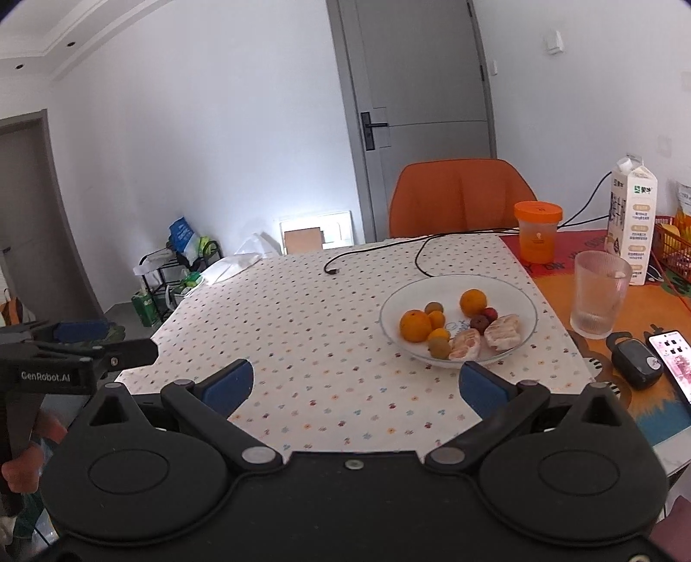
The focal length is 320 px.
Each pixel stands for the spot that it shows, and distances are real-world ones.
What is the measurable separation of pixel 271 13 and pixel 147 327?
236.0 centimetres

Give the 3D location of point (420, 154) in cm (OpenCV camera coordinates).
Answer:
(39.0, -77.5, 177.8)

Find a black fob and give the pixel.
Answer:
[637,362]

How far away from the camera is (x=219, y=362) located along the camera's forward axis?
1.439 ft

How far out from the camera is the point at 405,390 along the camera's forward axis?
13.54 inches

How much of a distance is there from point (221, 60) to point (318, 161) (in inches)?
38.20

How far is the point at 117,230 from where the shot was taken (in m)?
2.082

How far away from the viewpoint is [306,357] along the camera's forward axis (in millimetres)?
427

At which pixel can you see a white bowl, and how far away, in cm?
(389, 319), 42.3 cm

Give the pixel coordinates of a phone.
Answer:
(674, 362)

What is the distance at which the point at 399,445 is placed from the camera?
27.9cm

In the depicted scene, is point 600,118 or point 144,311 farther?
point 144,311

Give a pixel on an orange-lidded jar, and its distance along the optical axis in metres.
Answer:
[538, 232], 0.534 metres

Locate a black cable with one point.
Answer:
[332,271]

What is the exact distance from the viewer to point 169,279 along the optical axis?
2137 mm

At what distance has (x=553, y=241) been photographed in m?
0.543

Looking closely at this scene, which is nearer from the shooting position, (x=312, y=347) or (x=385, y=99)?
(x=312, y=347)

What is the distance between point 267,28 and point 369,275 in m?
1.849

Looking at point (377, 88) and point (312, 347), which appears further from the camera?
point (377, 88)

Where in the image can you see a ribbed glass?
(599, 300)

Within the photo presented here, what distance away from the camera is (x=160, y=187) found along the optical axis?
1.932 m

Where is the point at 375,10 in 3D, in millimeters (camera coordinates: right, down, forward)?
(123, -1620, 1379)

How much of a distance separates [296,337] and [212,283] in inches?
14.20
